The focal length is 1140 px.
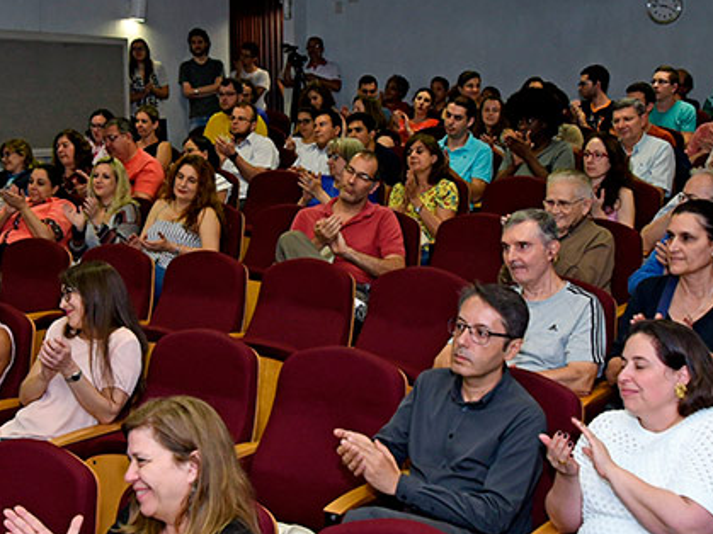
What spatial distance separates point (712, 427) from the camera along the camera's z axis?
2.52 metres

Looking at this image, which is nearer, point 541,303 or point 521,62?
point 541,303

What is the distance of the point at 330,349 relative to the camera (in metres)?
3.42

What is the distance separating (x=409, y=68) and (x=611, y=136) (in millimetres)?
7807

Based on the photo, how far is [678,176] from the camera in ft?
22.0

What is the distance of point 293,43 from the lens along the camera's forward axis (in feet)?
45.4

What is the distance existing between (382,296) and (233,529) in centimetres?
211

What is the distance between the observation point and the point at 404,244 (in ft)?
17.2

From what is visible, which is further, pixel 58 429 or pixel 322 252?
pixel 322 252

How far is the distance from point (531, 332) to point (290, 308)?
112 centimetres

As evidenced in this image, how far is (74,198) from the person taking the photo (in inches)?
281

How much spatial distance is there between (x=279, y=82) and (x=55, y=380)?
1019 centimetres

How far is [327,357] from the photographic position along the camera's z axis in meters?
3.39

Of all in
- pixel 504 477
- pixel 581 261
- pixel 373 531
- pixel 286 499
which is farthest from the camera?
pixel 581 261

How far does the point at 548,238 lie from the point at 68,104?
8831 millimetres

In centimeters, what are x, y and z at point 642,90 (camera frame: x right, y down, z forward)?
(186, -114, 770)

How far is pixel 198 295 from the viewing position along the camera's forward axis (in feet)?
15.8

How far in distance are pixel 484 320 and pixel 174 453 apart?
0.95m

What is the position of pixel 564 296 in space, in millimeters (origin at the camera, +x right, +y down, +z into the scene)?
(669, 99, 3763)

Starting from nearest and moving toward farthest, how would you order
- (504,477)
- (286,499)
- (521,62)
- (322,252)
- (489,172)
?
(504,477) < (286,499) < (322,252) < (489,172) < (521,62)

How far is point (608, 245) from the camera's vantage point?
4493mm

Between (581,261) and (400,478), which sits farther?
(581,261)

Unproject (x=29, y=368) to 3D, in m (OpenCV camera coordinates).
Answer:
(-1.24, 0.38, 4.26)
